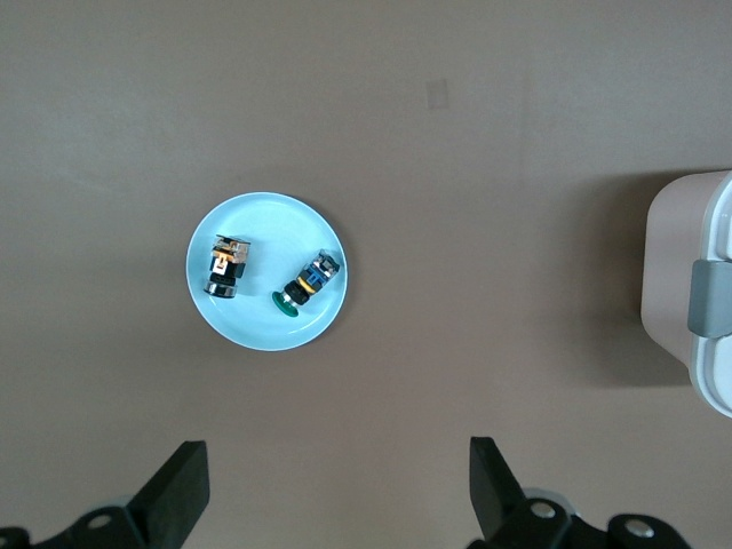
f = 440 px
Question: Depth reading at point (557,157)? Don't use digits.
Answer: Forty-nine centimetres

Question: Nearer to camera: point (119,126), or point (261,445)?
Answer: Point (119,126)

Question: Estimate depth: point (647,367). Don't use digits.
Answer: Fifty-three centimetres

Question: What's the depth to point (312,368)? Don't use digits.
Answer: Fifty-five centimetres

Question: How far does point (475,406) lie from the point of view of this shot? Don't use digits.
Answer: Fifty-five centimetres

